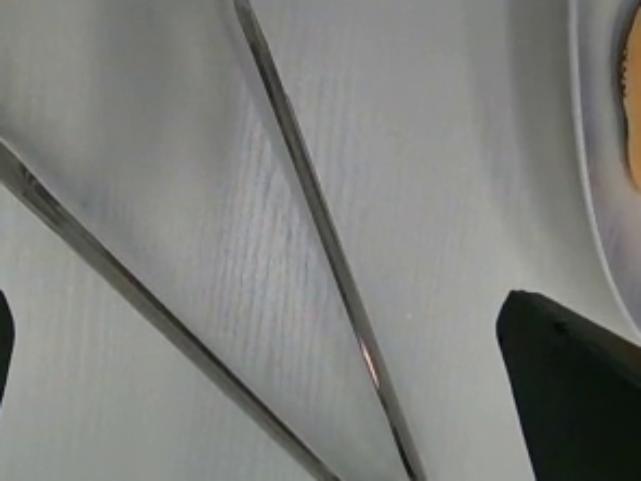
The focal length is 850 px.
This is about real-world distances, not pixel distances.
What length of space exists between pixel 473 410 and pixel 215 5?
0.602 feet

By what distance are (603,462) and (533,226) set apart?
0.219 meters

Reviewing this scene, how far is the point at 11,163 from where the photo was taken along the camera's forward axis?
27.1cm

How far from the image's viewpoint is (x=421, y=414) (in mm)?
334

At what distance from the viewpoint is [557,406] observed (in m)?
0.128

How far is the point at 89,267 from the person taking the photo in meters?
0.289

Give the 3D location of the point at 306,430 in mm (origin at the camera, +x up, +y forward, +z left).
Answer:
(-72, 324, 6)

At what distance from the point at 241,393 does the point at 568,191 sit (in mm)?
144

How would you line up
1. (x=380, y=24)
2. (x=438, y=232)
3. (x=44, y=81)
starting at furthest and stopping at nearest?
(x=438, y=232)
(x=380, y=24)
(x=44, y=81)

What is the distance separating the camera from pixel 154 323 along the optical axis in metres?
0.297

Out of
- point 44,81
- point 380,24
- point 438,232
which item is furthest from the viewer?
point 438,232

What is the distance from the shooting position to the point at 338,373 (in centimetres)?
32.1

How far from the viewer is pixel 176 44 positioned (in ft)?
0.911

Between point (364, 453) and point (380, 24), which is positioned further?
point (364, 453)

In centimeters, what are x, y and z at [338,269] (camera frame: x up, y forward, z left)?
(-1.0, 30.7, -0.6)

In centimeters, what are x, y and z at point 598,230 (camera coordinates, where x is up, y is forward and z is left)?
(0.4, 29.4, -9.4)

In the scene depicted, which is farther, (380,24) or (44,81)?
(380,24)

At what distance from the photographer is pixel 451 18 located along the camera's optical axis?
0.975ft

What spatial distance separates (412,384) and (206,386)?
7.9 cm

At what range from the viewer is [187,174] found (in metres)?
0.289

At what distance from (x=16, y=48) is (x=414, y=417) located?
0.654 feet

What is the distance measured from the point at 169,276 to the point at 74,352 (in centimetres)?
4.3

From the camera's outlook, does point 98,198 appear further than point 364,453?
No
